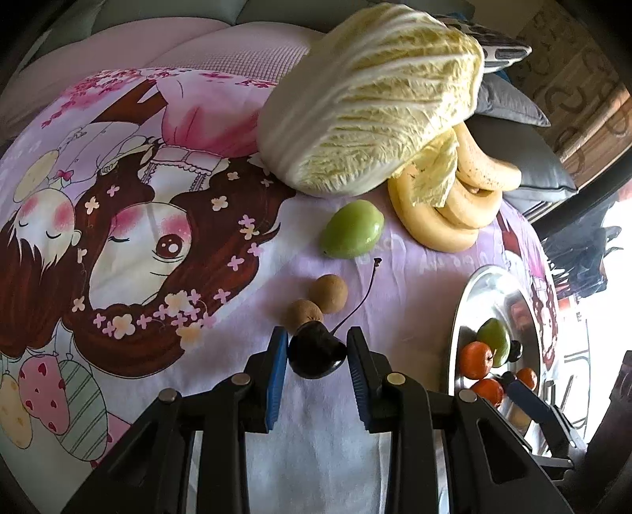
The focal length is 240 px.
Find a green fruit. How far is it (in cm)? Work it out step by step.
Pixel: (354, 229)
Edge pixels: (331, 217), (373, 246)
Apparent size = sqrt((373 - 331)^2 + (246 - 217)^2) = 51 px
Actual size: about 3.7 cm
Depth = focal length * actual size / apparent size = 240 * 3.7 / 51 = 17.4 cm
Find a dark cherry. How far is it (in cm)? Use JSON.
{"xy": [315, 352], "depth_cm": 11.5}
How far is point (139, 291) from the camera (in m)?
0.13
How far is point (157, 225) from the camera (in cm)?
14.4
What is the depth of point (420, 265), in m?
0.21
